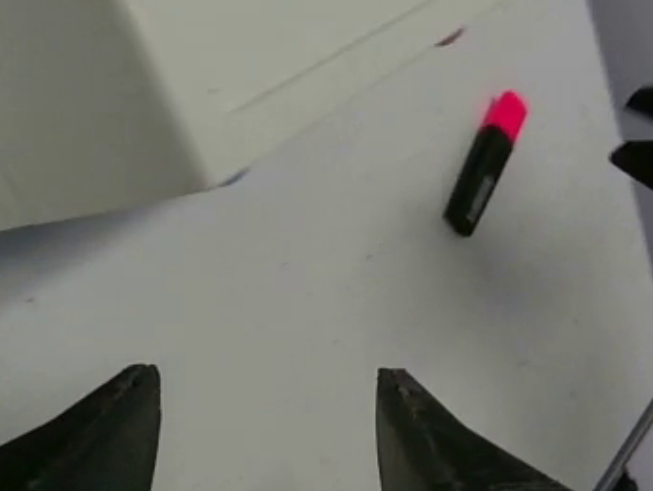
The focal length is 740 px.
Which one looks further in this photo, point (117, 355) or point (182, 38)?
point (117, 355)

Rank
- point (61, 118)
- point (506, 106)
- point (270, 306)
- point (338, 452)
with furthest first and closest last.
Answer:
point (506, 106)
point (338, 452)
point (270, 306)
point (61, 118)

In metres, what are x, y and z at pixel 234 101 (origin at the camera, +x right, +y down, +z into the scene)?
(-0.018, -0.027, 0.144)

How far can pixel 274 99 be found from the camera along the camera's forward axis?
151 mm

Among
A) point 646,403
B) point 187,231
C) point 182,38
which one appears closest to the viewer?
point 182,38

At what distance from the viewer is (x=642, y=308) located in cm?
66.0

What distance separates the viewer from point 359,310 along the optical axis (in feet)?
1.31

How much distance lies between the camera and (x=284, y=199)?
36.7 cm

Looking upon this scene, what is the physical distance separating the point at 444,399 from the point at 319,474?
110 mm

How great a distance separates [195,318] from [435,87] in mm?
225

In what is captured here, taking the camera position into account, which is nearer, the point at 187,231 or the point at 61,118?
the point at 61,118

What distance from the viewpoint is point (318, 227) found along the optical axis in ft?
1.25

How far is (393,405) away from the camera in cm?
12.1

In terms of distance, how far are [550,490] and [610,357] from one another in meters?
0.57

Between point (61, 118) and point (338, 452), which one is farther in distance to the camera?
point (338, 452)

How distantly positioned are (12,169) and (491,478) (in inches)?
5.80

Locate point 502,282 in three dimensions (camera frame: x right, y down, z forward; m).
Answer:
(0.118, 0.025, 0.501)

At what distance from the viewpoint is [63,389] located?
0.912 ft

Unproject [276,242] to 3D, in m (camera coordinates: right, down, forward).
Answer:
(-0.025, -0.001, 0.362)

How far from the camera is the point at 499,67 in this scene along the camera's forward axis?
517 millimetres

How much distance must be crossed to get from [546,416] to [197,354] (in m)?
0.31

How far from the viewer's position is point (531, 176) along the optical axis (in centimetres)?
53.7

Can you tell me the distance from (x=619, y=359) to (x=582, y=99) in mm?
215
